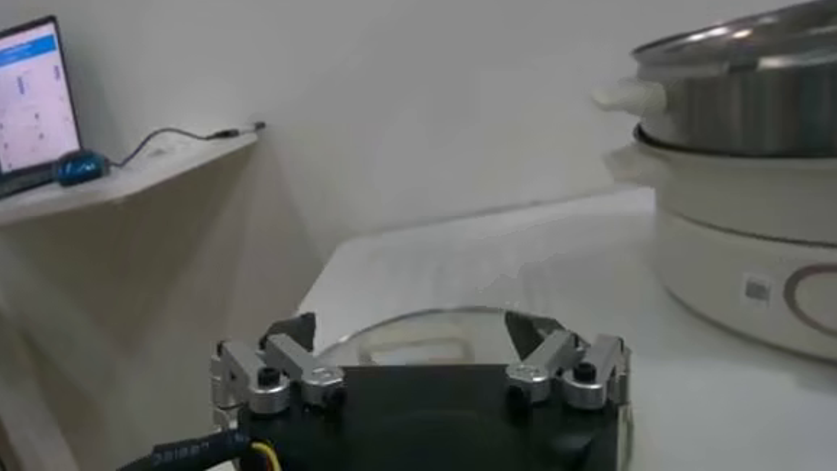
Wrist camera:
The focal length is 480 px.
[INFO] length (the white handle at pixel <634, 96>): 5.5 centimeters.
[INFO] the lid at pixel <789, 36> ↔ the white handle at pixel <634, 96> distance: 10.2 centimeters.
